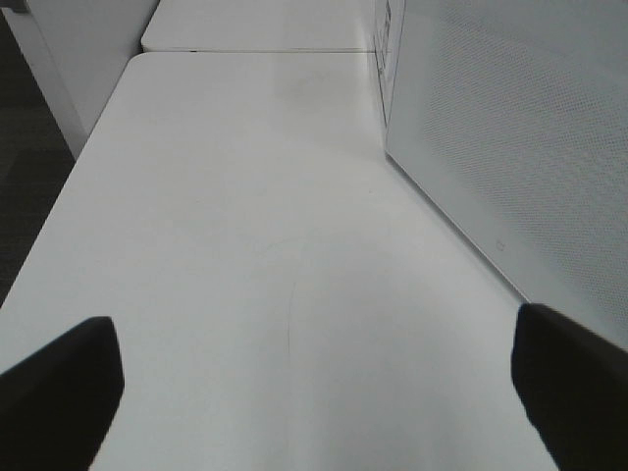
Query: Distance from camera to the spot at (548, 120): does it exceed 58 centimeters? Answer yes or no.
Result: no
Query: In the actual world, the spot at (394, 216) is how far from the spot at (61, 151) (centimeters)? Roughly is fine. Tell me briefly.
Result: Somewhere around 151 centimeters.
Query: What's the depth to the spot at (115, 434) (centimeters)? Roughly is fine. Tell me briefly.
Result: Looks like 35 centimeters.
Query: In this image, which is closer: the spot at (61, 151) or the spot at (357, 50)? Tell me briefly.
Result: the spot at (357, 50)
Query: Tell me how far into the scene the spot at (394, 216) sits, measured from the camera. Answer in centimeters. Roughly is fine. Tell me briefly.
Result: Roughly 50 centimeters.
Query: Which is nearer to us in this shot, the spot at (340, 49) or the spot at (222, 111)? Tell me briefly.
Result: It's the spot at (222, 111).
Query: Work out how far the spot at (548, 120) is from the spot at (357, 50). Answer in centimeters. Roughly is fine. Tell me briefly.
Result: I'd say 44 centimeters.
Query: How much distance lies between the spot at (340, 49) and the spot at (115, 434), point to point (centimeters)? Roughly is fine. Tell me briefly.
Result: Approximately 58 centimeters.
